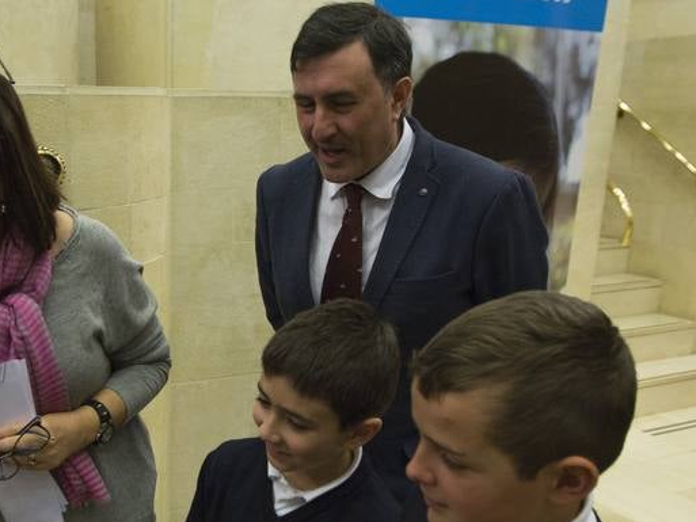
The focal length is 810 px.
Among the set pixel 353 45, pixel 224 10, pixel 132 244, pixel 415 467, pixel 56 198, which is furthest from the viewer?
pixel 224 10

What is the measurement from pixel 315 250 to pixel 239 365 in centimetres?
117

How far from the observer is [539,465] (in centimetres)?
105

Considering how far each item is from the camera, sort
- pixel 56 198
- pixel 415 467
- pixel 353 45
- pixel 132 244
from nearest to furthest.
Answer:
1. pixel 415 467
2. pixel 56 198
3. pixel 353 45
4. pixel 132 244

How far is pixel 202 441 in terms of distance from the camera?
301 cm

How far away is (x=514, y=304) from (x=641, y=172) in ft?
23.1

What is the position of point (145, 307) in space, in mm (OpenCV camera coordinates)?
(-425, 95, 1669)

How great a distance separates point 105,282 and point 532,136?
11.6ft

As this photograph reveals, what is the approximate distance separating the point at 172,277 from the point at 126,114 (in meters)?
0.75

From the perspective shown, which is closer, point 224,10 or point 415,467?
point 415,467

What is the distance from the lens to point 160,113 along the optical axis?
2538mm

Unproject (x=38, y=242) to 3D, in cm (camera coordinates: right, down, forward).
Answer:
(-59, -4, 147)

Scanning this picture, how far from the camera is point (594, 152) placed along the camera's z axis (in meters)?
5.74

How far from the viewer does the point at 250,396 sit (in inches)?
123

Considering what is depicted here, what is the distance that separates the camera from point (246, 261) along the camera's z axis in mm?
3031

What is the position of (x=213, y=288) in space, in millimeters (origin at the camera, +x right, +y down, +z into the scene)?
(-498, 99, 2969)

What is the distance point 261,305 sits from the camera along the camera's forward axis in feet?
10.2

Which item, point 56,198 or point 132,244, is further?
point 132,244

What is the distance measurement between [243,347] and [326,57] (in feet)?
4.89

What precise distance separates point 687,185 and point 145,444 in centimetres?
662

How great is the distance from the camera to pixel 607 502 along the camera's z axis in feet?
15.6

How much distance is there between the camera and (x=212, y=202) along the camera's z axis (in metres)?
2.92

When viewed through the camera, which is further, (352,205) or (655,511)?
(655,511)
